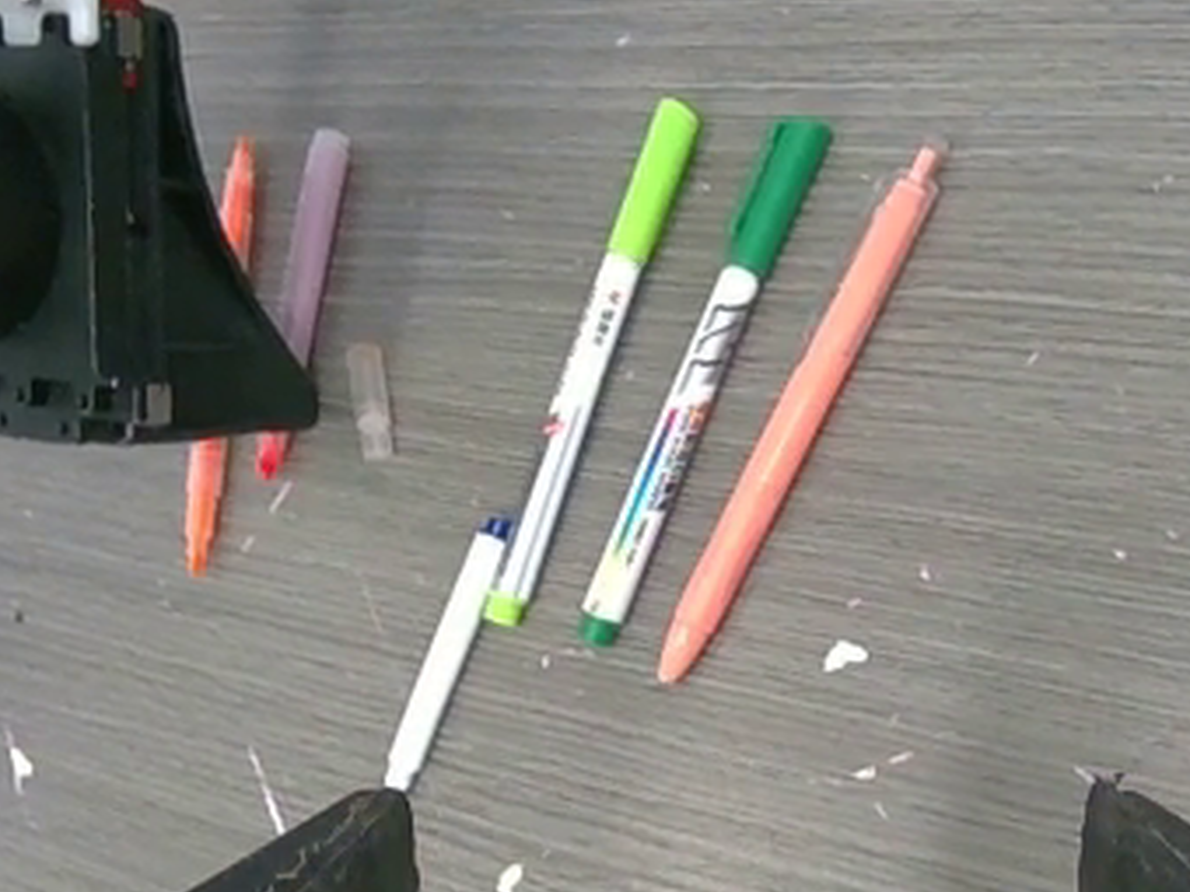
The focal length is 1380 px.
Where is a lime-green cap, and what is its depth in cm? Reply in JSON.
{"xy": [670, 145], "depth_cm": 35.0}
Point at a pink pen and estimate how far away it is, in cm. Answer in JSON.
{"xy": [327, 159], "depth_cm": 41.2}
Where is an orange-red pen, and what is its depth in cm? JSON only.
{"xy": [208, 519], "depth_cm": 40.9}
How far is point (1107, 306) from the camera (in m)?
0.311
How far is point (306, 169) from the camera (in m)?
0.414
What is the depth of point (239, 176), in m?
0.419
